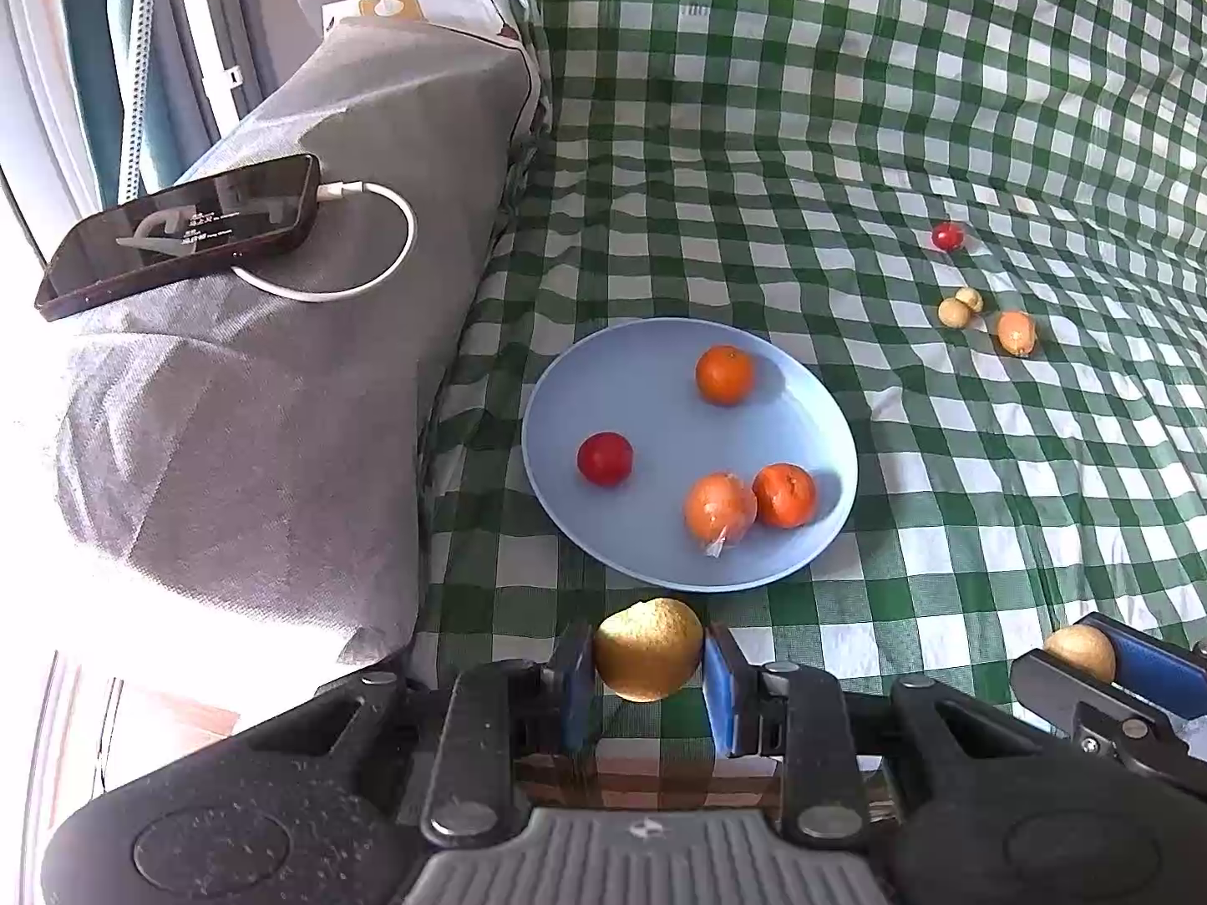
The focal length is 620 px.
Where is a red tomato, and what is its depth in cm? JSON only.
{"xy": [606, 456], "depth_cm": 34.1}
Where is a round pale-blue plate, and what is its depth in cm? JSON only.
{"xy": [628, 376], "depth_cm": 39.3}
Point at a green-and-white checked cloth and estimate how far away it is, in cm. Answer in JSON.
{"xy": [773, 109], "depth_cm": 58.6}
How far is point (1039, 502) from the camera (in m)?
0.38
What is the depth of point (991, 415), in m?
0.43
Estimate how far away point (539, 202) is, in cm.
51.2
